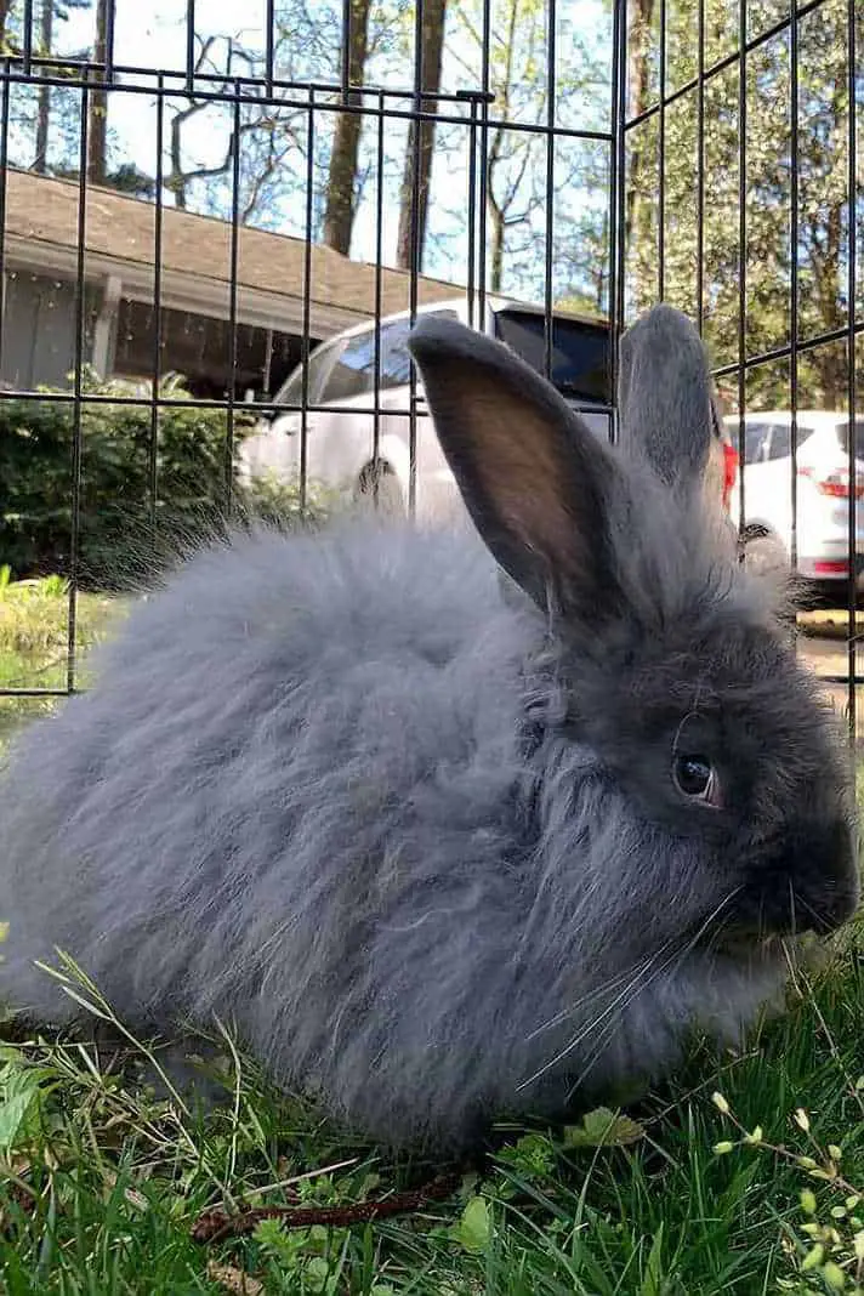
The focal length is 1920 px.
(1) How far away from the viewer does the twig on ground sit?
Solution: Around 22.3 inches
